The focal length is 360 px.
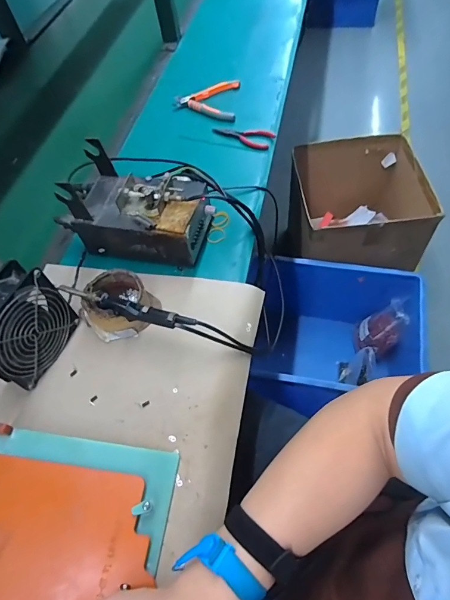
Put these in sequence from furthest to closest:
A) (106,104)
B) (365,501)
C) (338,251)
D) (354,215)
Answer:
(354,215)
(338,251)
(106,104)
(365,501)

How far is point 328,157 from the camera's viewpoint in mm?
1447

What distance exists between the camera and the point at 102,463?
0.391 meters

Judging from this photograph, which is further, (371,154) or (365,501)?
(371,154)

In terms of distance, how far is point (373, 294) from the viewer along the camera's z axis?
3.826 feet

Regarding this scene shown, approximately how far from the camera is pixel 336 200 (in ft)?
5.048

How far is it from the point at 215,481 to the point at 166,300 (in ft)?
0.862

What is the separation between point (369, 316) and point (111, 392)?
3.167ft

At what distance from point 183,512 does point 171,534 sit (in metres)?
0.023

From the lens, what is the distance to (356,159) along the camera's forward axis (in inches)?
55.94

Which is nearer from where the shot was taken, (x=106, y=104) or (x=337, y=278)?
(x=106, y=104)

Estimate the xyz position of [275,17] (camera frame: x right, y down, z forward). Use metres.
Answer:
(0.142, -0.763, 1.089)

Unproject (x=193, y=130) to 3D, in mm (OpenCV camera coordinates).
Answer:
(-61, -334, 781)

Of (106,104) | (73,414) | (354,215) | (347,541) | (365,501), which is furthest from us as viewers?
(354,215)

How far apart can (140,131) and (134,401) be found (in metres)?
0.582

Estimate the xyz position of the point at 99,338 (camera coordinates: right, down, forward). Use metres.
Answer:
(-0.173, 0.056, 0.509)

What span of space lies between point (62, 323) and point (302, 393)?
0.730 m

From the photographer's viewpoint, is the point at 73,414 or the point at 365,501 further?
the point at 73,414

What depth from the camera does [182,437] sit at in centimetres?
41.7

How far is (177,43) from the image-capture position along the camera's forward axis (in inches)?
40.14

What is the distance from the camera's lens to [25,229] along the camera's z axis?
2.094 ft

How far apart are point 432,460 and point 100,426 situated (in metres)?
0.356

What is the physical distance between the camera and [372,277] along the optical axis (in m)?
1.127
